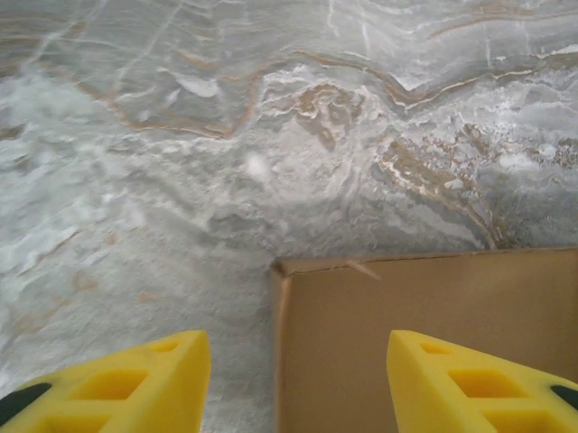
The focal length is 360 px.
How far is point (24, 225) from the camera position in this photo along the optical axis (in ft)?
0.757

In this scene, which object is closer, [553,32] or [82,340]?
[82,340]

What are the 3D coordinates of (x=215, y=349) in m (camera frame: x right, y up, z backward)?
(-0.056, -0.095, -0.252)

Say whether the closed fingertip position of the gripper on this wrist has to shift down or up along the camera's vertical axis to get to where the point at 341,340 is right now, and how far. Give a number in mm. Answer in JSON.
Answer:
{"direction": "down", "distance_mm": 57}

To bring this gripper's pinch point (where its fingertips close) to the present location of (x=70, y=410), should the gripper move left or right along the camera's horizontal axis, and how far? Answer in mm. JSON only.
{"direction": "left", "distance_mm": 38}

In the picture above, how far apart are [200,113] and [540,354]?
34.0 cm

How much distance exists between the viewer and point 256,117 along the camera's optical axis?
25.7cm

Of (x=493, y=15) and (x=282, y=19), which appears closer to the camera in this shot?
(x=282, y=19)

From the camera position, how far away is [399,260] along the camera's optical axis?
0.883 feet

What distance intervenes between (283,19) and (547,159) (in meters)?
0.248

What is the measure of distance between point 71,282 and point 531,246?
0.356 metres

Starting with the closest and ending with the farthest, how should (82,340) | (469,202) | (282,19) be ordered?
(82,340) < (282,19) < (469,202)

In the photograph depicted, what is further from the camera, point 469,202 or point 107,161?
point 469,202

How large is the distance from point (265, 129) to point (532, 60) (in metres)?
0.237

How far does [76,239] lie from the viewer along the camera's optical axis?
23.6 centimetres

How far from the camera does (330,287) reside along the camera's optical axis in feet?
0.850

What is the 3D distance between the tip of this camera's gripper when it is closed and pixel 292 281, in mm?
159

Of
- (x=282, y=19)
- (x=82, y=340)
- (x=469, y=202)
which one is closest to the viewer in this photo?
(x=82, y=340)

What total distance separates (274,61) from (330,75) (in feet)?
0.141

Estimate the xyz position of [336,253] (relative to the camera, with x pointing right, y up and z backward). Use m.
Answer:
(0.032, -0.028, -0.267)

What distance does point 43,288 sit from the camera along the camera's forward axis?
23.3 centimetres

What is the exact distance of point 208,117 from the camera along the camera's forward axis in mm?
251

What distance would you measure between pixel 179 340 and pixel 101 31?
0.244 metres

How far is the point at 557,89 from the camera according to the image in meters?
0.302

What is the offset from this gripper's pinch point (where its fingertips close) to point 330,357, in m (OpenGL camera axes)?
(0.026, -0.069, -0.168)

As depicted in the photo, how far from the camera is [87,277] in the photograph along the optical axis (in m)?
0.237

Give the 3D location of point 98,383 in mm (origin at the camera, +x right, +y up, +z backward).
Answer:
(-38, -33, -69)
